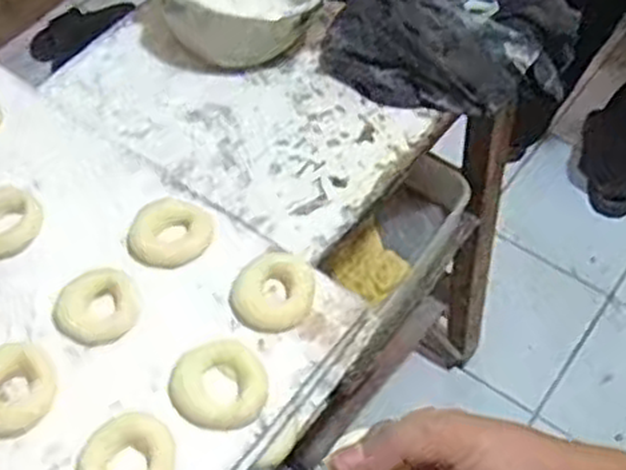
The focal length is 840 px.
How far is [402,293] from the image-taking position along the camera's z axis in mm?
1008

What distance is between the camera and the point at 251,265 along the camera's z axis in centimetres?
73.9

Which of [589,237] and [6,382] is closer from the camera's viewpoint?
[6,382]

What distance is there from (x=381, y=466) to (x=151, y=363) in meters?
0.354

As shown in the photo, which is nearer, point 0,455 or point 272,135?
point 0,455

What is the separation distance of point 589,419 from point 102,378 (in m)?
1.141

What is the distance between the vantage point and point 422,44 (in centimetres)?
90.3

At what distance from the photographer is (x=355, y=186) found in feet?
2.769

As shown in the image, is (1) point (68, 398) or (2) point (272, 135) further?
(2) point (272, 135)

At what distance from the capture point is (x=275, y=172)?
86.3cm

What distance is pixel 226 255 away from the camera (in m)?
0.745

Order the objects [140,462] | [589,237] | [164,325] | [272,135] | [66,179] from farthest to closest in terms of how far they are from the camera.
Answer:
[589,237] → [272,135] → [66,179] → [164,325] → [140,462]

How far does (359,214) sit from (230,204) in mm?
130

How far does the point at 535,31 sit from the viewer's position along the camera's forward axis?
94.1 centimetres

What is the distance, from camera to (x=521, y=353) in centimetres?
162.3

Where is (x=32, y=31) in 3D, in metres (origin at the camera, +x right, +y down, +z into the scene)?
(-0.758, -0.551, 2.285)

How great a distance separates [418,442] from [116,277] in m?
0.417

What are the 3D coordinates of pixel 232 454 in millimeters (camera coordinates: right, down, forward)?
(-62, 169, 649)

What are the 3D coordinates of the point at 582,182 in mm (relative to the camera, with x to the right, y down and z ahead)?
(597, -117, 1843)

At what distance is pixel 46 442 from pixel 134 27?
0.546 m

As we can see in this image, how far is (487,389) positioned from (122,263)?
1.012m

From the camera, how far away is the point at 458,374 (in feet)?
5.194

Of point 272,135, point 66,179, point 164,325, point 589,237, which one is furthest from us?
point 589,237
